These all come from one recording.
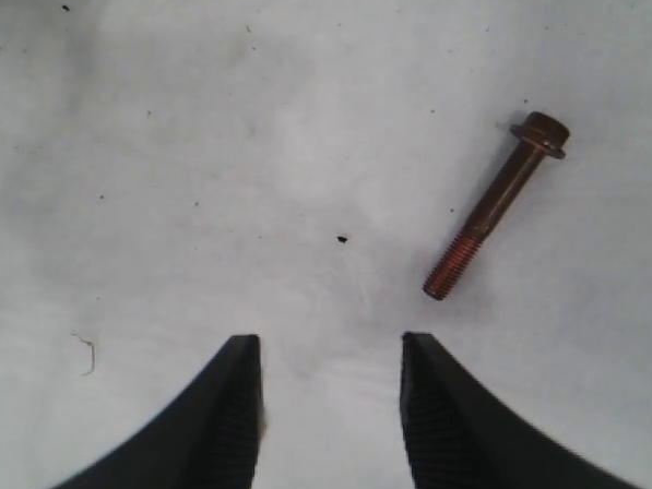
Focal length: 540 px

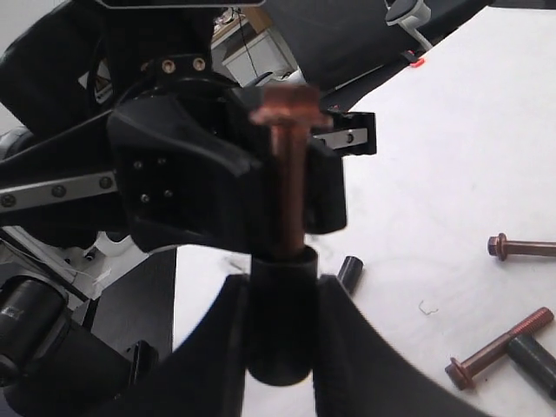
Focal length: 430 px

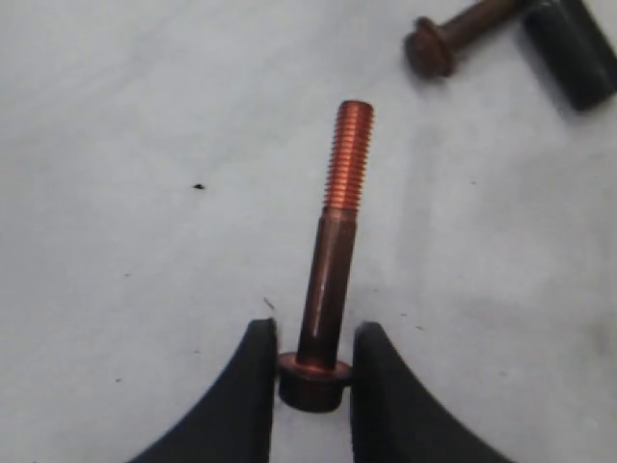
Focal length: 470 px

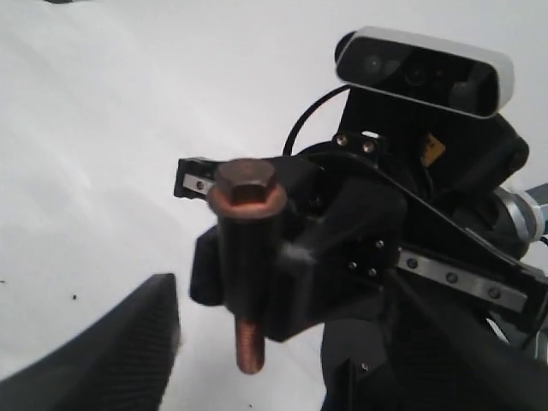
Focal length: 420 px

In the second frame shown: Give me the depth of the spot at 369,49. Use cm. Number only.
146.5
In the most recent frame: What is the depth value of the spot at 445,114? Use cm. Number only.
21.0
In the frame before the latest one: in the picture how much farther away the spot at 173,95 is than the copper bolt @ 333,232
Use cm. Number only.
6.4
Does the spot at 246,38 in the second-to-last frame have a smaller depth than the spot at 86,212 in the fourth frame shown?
yes
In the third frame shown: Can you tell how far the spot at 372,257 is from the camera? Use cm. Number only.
16.8
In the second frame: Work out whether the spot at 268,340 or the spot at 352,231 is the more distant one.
spot at 352,231
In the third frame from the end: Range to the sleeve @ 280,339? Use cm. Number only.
10.2
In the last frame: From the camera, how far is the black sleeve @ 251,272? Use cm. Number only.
11.8
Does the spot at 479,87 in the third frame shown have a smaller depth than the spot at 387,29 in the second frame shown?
yes
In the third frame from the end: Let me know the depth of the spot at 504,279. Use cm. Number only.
30.6
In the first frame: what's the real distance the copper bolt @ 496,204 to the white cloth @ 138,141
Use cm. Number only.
14.7
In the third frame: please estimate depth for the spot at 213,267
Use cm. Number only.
17.3
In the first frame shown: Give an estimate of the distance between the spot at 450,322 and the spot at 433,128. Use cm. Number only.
7.4
